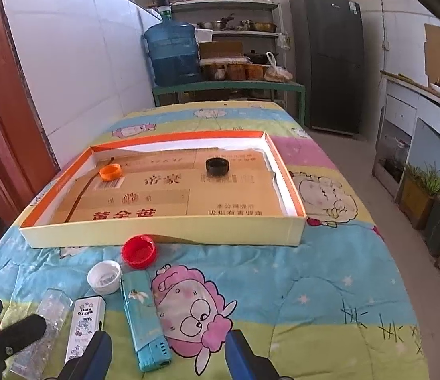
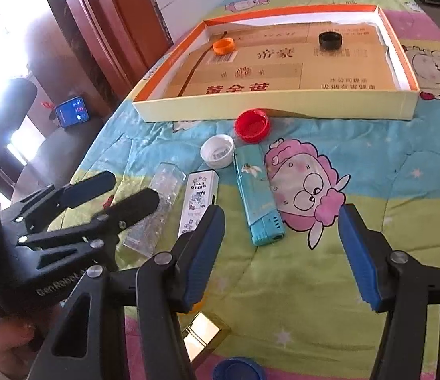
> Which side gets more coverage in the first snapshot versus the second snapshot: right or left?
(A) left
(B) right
B
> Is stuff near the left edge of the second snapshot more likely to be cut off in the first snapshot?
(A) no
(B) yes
B
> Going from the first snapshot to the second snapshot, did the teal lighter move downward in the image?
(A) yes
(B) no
B
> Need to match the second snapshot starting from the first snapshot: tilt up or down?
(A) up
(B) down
B
